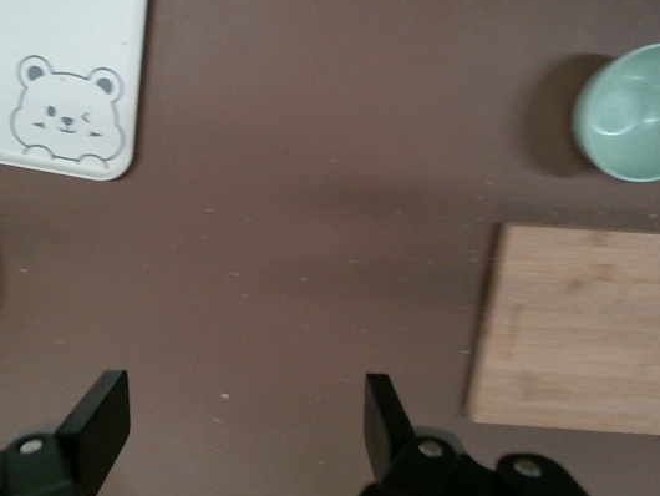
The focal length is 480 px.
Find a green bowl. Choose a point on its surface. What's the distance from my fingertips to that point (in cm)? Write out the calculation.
Where the fingertips would meet: at (250, 391), depth ≈ 16.4 cm
Green bowl: at (633, 114), depth ≈ 45.6 cm
Ahead = object depth - fingertip depth = 45.6 - 16.4 = 29.2 cm
Right of the fingertips ≈ 34.6 cm
Down from the fingertips ≈ -15.8 cm
Total distance = sqrt(ahead^2 + right^2 + down^2) = sqrt(29.2^2 + 34.6^2 + (-15.8)^2) = 48.0 cm
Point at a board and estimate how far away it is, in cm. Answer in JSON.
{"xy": [577, 328], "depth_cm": 51.5}
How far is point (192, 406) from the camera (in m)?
0.57
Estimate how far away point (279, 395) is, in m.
0.56
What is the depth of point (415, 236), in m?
0.51
